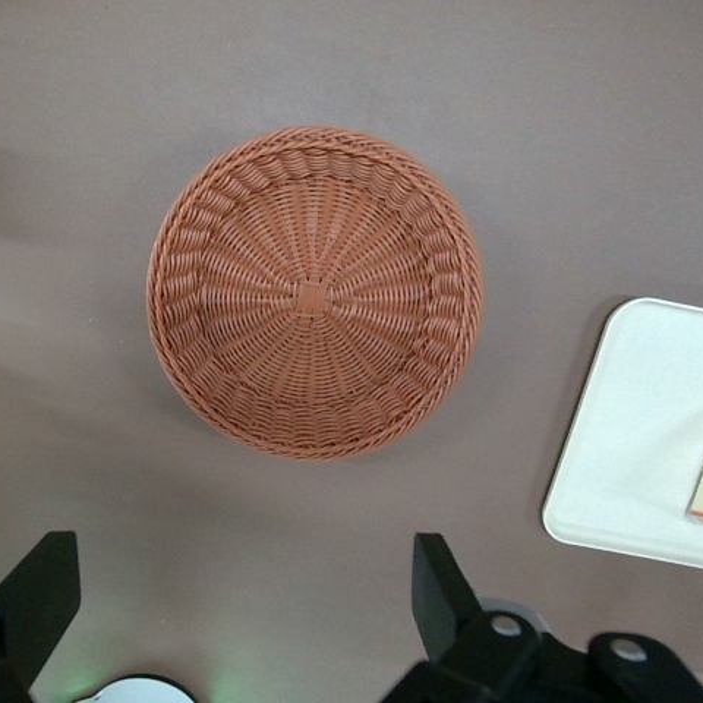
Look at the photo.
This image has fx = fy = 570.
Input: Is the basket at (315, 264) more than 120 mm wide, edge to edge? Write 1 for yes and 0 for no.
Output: 1
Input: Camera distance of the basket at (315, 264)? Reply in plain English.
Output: Its depth is about 528 mm.
